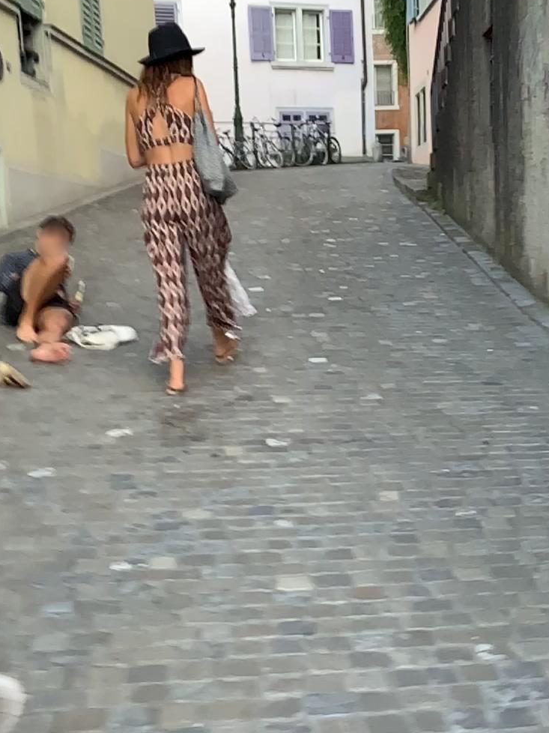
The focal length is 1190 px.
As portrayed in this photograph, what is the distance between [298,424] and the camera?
472 cm

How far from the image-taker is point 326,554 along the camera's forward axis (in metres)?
3.49

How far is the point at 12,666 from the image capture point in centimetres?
282

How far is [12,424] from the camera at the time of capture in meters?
4.61

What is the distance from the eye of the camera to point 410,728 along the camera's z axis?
2497mm

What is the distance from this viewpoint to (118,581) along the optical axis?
3329mm

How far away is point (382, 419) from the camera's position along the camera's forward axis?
4784 mm

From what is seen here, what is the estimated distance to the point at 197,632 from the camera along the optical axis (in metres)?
2.99

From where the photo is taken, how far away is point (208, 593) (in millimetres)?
3239
